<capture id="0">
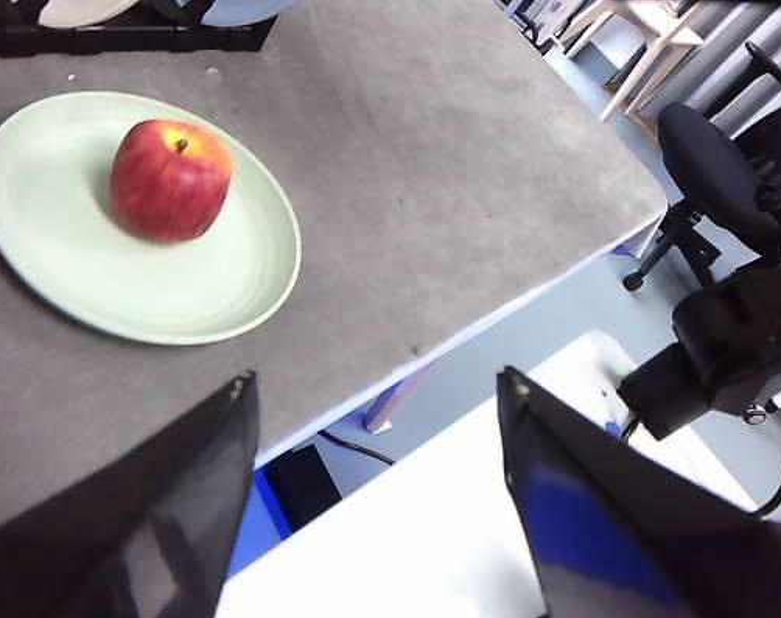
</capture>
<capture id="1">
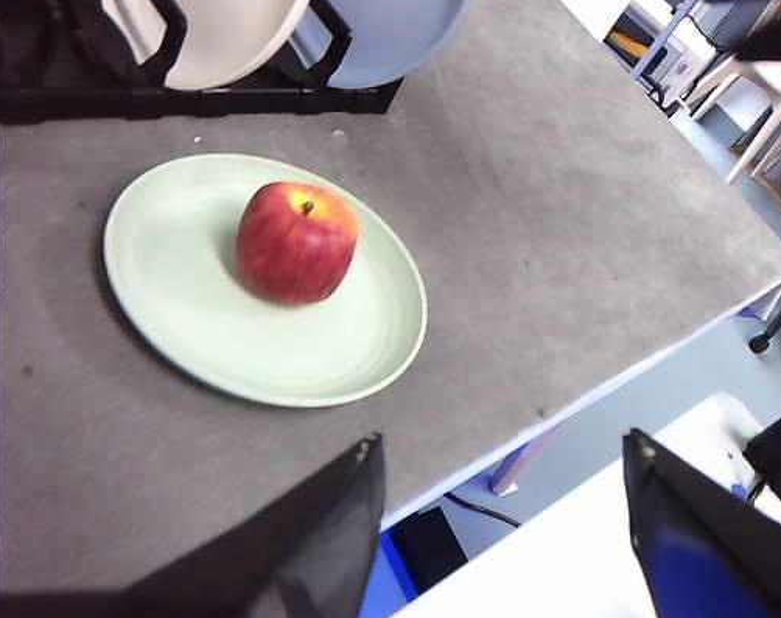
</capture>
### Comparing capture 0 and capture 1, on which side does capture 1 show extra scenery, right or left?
left

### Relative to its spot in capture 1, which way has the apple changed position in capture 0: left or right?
left

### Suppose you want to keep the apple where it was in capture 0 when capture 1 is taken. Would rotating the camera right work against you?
no

